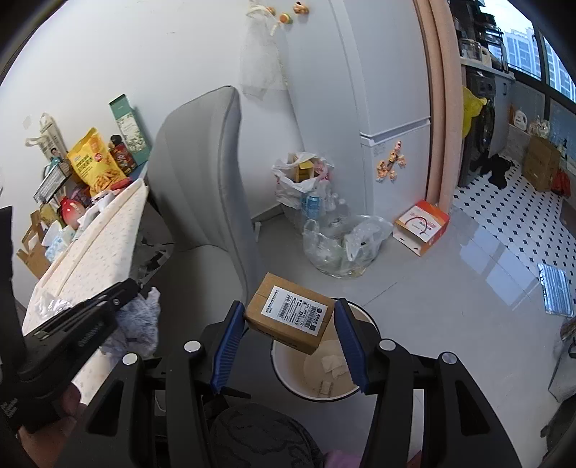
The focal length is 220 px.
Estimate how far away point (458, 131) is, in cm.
66.9
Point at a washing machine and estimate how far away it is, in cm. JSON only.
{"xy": [468, 166], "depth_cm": 105.7}
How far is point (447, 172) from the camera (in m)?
0.84
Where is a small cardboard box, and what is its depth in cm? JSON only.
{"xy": [284, 311], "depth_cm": 11.9}
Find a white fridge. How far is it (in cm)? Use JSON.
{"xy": [345, 124], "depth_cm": 74.8}
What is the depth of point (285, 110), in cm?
101.6
